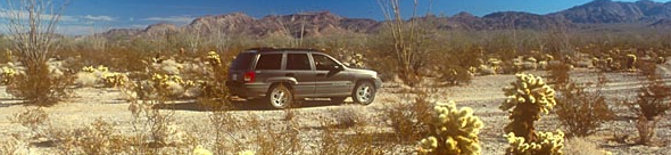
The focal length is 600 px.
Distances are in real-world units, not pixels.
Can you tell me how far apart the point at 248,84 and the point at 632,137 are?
24.3ft

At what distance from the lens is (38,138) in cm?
913

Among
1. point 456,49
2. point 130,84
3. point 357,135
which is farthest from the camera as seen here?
point 456,49

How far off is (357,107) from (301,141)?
4453mm

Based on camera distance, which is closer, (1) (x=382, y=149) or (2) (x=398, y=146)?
(1) (x=382, y=149)

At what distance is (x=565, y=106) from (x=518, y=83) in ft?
10.2

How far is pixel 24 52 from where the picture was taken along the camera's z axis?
18.1m

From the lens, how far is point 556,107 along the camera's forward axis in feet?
34.7

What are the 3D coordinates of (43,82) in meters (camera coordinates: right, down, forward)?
(-7.31, 0.13, 14.67)

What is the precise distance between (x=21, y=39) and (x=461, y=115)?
679 inches

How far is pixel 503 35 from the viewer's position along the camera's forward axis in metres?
56.8

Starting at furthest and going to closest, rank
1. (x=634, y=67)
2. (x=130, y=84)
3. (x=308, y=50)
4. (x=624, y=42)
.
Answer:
(x=624, y=42) > (x=634, y=67) > (x=130, y=84) > (x=308, y=50)

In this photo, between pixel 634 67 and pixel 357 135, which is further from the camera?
pixel 634 67

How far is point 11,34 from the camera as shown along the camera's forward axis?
1822cm

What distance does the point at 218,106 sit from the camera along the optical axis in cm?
1117

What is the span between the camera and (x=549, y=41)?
4352cm

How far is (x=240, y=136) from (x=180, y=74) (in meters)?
15.5

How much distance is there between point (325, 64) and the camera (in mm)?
14157

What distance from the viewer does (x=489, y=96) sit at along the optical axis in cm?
1672

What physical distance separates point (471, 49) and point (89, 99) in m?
22.9

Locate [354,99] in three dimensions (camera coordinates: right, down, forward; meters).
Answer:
(0.45, 0.54, 14.45)

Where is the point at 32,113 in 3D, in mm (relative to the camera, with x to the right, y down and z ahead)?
(-6062, 716, 11690)

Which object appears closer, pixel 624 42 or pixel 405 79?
pixel 405 79
